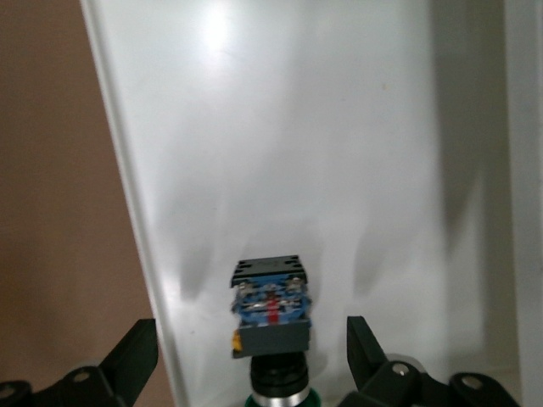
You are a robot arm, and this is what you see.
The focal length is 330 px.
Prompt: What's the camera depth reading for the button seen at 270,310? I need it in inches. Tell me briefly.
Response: Close to 6.2 in.

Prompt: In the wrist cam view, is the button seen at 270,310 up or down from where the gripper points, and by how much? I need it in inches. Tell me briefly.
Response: Offset is 0.4 in up.

